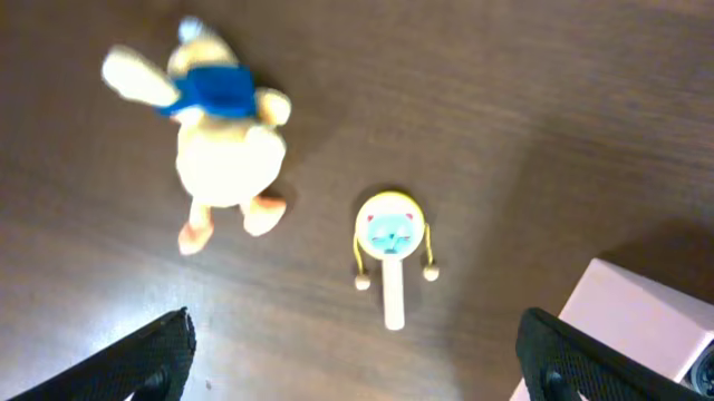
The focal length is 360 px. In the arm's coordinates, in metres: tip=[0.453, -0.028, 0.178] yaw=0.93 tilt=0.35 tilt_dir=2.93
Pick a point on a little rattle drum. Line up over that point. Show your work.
Little rattle drum: pixel (391, 227)
Spot straight below the gripper: (392, 214)
Error right in the image ≈ -0.001 m
Error up in the image ≈ -0.010 m
Image right, in the arm's axes = (cos(yaw), sin(yaw)) = (cos(0.93), sin(0.93)) = (0.598, 0.802)
Image up, in the arm's axes = (-sin(yaw), cos(yaw)) = (-0.802, 0.598)
Move = error right * image right + error up * image up = -0.001 * (0.598, 0.802) + (-0.010) * (-0.802, 0.598) = (0.007, -0.007) m
Target = tip + move = (0.453, -0.028) + (0.007, -0.007) = (0.460, -0.035) m
Length of the move = sqrt(0.007^2 + (-0.007)^2) = 0.010 m
Lined up already (within 0.02 m)? 0.010 < 0.02, so yes
